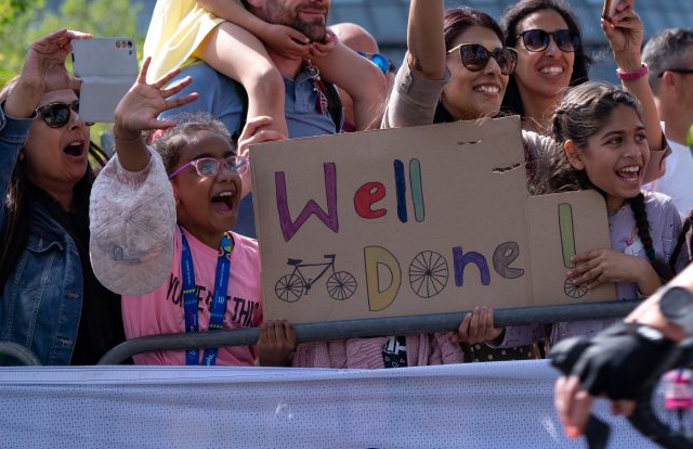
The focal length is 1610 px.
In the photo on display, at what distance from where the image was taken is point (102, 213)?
4963 millimetres

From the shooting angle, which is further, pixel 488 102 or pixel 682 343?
pixel 488 102

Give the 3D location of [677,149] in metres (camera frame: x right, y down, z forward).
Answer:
(1.50, -0.34, 7.22)

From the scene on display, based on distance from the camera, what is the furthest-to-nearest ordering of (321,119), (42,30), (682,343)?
1. (42,30)
2. (321,119)
3. (682,343)

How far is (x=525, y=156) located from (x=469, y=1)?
109ft

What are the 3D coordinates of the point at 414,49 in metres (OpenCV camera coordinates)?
(0.22, -0.56, 5.16)

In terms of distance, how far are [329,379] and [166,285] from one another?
65 cm

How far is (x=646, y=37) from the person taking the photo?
37097 millimetres

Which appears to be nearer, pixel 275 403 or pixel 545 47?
pixel 275 403

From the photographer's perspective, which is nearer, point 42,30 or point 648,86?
point 648,86

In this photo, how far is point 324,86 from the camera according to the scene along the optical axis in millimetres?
6250

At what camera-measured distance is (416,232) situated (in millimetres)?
5061

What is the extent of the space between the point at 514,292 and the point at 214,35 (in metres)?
1.81

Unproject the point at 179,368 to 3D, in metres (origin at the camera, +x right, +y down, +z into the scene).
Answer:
(-0.50, 0.43, 4.88)

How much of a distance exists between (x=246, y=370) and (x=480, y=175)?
95 centimetres

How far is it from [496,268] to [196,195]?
1.03 m

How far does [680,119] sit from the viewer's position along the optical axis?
7672 mm

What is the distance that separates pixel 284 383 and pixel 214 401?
0.70 feet

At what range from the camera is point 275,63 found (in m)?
6.15

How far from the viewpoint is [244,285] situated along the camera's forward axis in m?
5.28

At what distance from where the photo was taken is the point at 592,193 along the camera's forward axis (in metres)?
5.08

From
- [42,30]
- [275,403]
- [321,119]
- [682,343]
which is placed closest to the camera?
[682,343]

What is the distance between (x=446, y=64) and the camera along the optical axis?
5.49m
